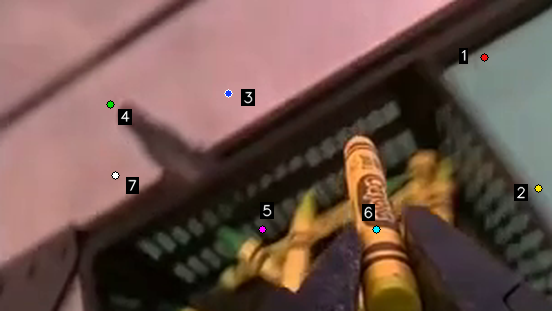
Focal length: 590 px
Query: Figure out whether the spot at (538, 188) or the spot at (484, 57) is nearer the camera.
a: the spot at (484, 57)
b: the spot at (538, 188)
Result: b
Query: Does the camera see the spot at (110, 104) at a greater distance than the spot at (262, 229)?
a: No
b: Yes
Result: b
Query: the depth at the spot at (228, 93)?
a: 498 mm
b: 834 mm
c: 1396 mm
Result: c
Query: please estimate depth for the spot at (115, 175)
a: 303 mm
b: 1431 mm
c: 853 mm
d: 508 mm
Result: b
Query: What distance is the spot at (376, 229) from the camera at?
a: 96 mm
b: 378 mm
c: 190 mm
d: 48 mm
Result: a
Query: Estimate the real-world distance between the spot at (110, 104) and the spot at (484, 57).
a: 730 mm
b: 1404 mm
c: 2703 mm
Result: b
